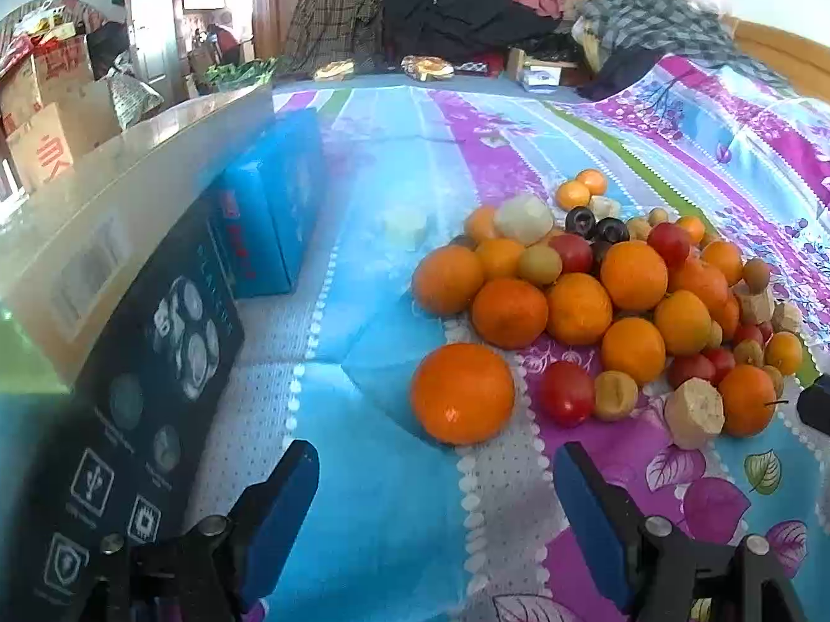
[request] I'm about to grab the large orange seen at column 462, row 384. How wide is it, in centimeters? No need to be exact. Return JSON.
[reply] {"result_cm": 4}
